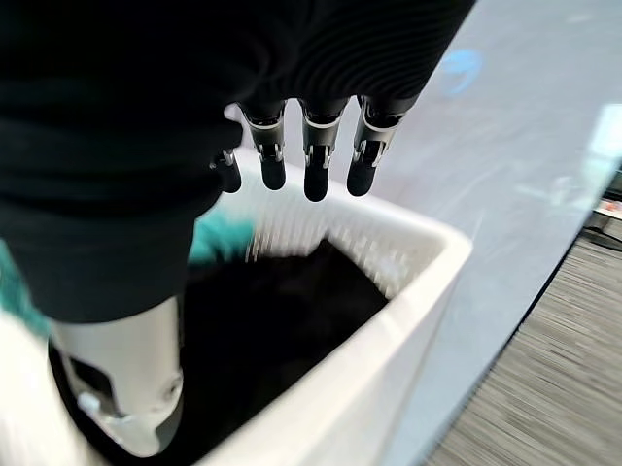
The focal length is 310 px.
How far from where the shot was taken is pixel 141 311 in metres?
0.07

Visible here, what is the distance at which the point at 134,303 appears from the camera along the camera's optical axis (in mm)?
67

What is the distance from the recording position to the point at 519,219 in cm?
47.3

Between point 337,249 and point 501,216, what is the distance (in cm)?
31.1

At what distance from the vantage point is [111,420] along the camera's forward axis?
0.08m

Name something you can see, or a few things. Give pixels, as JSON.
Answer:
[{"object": "black garment", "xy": [272, 320]}]

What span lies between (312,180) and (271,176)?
0.078 ft

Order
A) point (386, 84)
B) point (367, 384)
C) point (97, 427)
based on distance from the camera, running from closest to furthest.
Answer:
point (386, 84) < point (367, 384) < point (97, 427)

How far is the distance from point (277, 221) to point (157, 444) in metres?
0.32

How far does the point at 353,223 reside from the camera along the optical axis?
0.34m

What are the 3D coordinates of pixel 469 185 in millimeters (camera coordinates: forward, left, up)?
(497, -279, 97)

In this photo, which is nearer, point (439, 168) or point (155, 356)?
point (155, 356)

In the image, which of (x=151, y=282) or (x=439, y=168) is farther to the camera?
(x=439, y=168)

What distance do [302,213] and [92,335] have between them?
317 millimetres

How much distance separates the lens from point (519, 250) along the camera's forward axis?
482 mm

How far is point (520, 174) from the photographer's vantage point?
0.46 m

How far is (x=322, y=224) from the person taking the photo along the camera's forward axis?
0.36m

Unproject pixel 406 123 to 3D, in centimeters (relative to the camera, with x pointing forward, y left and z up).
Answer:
(52.4, -18.7, 20.8)
